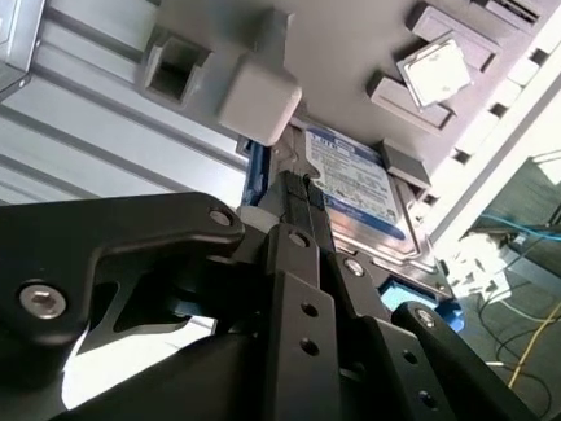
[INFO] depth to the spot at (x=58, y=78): 35.4 cm
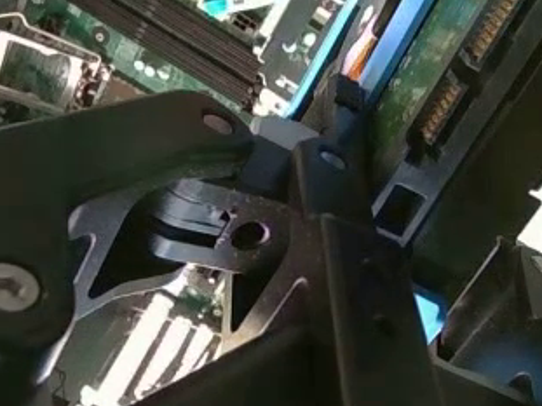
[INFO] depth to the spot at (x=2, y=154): 9.0 cm
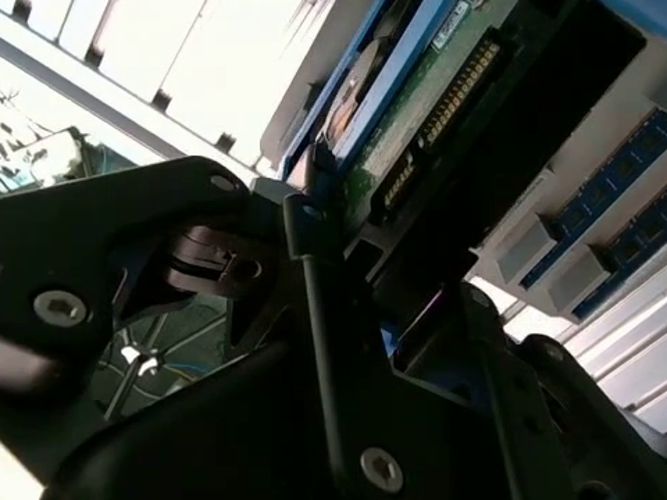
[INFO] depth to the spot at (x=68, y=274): 7.4 cm
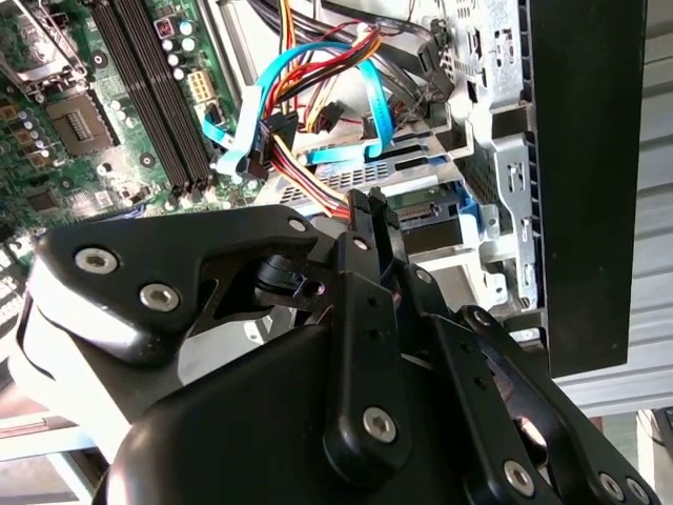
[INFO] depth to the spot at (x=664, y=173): 32.4 cm
